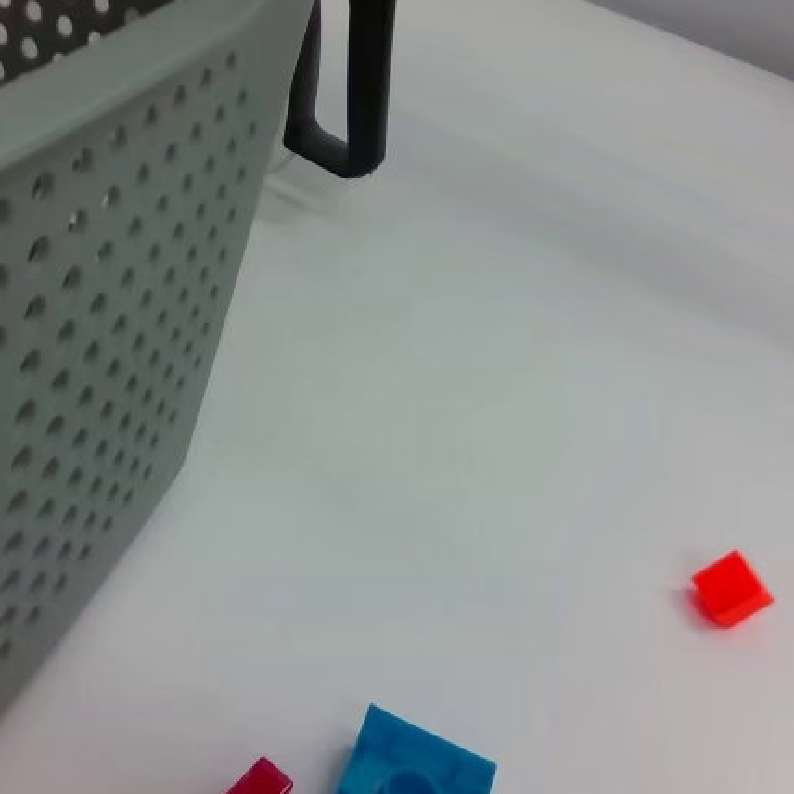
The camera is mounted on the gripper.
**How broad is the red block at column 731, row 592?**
About 1.7 cm

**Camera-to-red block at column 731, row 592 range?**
About 32.2 cm

